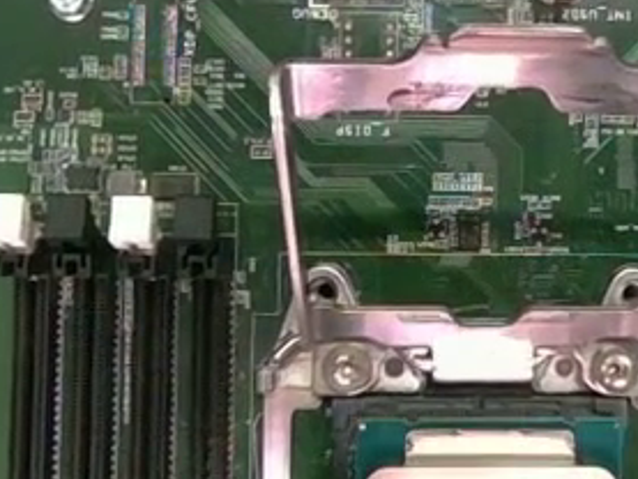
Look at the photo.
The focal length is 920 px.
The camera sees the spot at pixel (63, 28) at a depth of 0.169m.
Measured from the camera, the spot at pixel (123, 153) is 0.169m away.
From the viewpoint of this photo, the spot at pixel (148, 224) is 0.150m away.
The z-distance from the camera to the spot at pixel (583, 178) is 0.161m.
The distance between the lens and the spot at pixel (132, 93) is 0.168m.
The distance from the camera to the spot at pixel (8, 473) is 0.169m.
